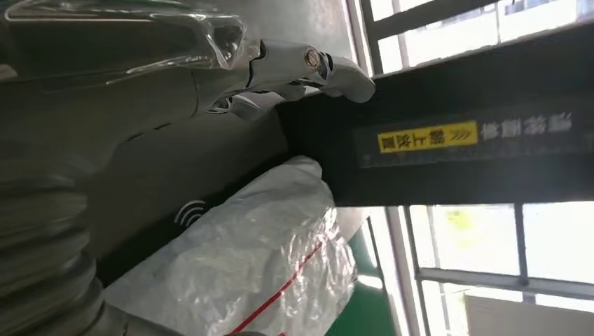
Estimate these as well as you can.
(1) Depth reading at the spot at pixel 300,104, in mm? No need to be exact. Tell me briefly.
Solution: That's 315 millimetres.
